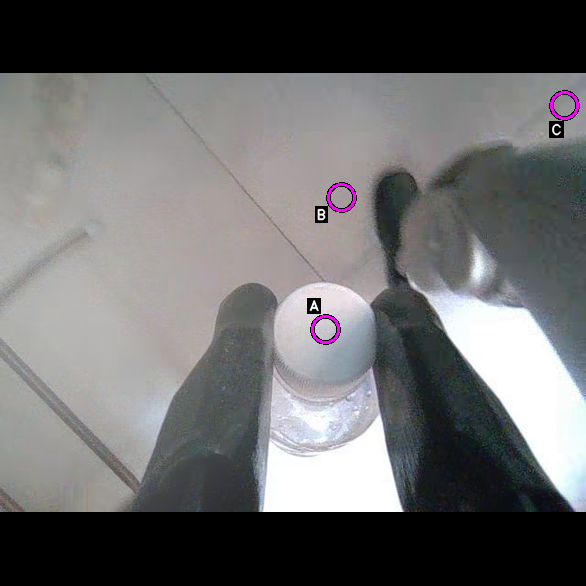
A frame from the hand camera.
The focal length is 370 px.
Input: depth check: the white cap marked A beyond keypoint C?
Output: No.
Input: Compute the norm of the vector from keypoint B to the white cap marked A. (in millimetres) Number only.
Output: 534
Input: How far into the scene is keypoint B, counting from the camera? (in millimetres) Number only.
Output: 596
